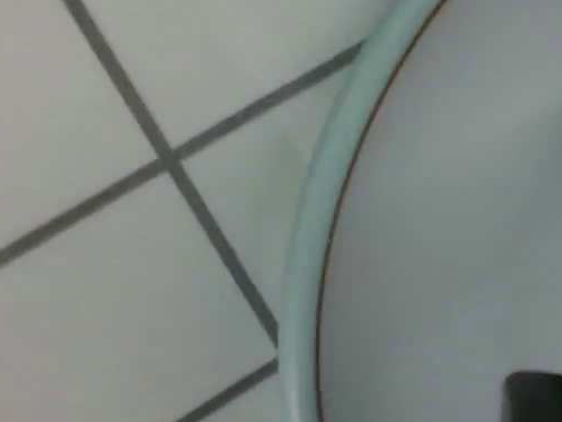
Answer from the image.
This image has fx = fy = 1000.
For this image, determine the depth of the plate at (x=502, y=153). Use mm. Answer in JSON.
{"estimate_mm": 172}
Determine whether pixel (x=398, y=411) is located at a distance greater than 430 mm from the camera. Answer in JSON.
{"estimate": false}
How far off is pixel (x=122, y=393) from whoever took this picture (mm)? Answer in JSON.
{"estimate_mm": 172}
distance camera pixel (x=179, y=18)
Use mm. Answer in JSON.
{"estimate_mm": 161}
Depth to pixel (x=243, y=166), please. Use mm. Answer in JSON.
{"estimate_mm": 169}
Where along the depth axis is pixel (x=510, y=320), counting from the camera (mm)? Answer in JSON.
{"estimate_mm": 178}
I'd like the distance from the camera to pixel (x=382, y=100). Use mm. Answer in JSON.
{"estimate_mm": 165}
